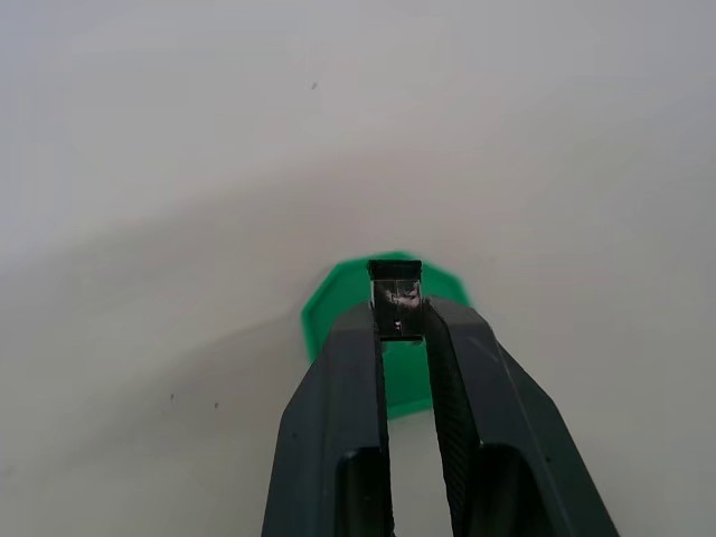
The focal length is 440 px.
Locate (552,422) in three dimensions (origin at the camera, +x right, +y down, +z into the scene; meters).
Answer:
(0.028, 0.022, 0.063)

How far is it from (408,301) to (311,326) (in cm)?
3.1

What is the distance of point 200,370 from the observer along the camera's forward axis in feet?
0.376

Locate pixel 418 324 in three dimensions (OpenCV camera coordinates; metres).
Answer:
(0.013, 0.012, 0.096)

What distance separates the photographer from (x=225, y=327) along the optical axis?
122 mm

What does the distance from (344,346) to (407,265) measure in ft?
0.121

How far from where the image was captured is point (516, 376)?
0.222 feet

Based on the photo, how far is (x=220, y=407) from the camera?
0.107m

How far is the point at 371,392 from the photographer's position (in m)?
0.064

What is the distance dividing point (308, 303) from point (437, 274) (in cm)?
3.8

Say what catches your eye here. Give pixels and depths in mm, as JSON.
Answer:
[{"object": "receiver", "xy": [396, 299], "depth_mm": 99}, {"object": "green disc", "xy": [324, 304], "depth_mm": 120}]

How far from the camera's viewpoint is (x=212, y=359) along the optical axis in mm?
116

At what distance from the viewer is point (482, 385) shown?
0.214 feet

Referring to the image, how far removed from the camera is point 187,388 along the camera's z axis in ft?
0.366
